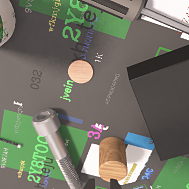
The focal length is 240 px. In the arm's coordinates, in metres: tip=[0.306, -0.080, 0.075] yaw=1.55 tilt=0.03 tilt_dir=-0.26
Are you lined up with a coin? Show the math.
Coin: pixel (80, 71)
Where the gripper would land: (103, 98)
Error right in the image ≈ -0.021 m
Error up in the image ≈ 0.031 m
Image right, in the arm's axes = (cos(yaw), sin(yaw)) = (cos(1.55), sin(1.55)) = (0.021, 1.000)
Image up, in the arm's axes = (-sin(yaw), cos(yaw)) = (-1.000, 0.021)
Move = error right · image right + error up · image up = -0.021 · (0.021, 1.000) + 0.031 · (-1.000, 0.021) = (-0.031, -0.020) m
Goal = tip + move = (0.306, -0.080) + (-0.031, -0.020) = (0.275, -0.100) m
Length of the move = √((-0.031)² + (-0.020)²) = 0.037 m
Lined up (within 0.02 m)? 0.037 ≥ 0.02, so no
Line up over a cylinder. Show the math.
Cylinder: pixel (112, 159)
Where the gripper would land: (103, 98)
Error right in the image ≈ 0.009 m
Error up in the image ≈ -0.046 m
Image right, in the arm's axes = (cos(yaw), sin(yaw)) = (cos(1.55), sin(1.55)) = (0.021, 1.000)
Image up, in the arm's axes = (-sin(yaw), cos(yaw)) = (-1.000, 0.021)
Move = error right · image right + error up · image up = 0.009 · (0.021, 1.000) + (-0.046) · (-1.000, 0.021) = (0.046, 0.008) m
Goal = tip + move = (0.306, -0.080) + (0.046, 0.008) = (0.352, -0.072) m
Length of the move = √(0.046² + 0.008²) = 0.047 m
Lined up before the move (within 0.02 m)? 0.047 ≥ 0.02, so no
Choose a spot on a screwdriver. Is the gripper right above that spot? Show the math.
Screwdriver: pixel (134, 10)
Where the gripper would land: (103, 98)
Error right in the image ≈ 0.022 m
Error up in the image ≈ 0.086 m
Image right, in the arm's axes = (cos(yaw), sin(yaw)) = (cos(1.55), sin(1.55)) = (0.021, 1.000)
Image up, in the arm's axes = (-sin(yaw), cos(yaw)) = (-1.000, 0.021)
Move = error right · image right + error up · image up = 0.022 · (0.021, 1.000) + 0.086 · (-1.000, 0.021) = (-0.086, 0.024) m
Goal = tip + move = (0.306, -0.080) + (-0.086, 0.024) = (0.220, -0.056) m
Length of the move = √((-0.086)² + 0.024²) = 0.089 m
Lined up (within 0.02 m)? 0.089 ≥ 0.02, so no
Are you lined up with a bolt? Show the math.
Bolt: pixel (56, 145)
Where the gripper would land: (103, 98)
Error right in the image ≈ -0.046 m
Error up in the image ≈ -0.043 m
Image right, in the arm's axes = (cos(yaw), sin(yaw)) = (cos(1.55), sin(1.55)) = (0.021, 1.000)
Image up, in the arm's axes = (-sin(yaw), cos(yaw)) = (-1.000, 0.021)
Move = error right · image right + error up · image up = -0.046 · (0.021, 1.000) + (-0.043) · (-1.000, 0.021) = (0.042, -0.047) m
Goal = tip + move = (0.306, -0.080) + (0.042, -0.047) = (0.348, -0.127) m
Length of the move = √(0.042² + (-0.047)²) = 0.063 m
Lined up (within 0.02 m)? 0.063 ≥ 0.02, so no
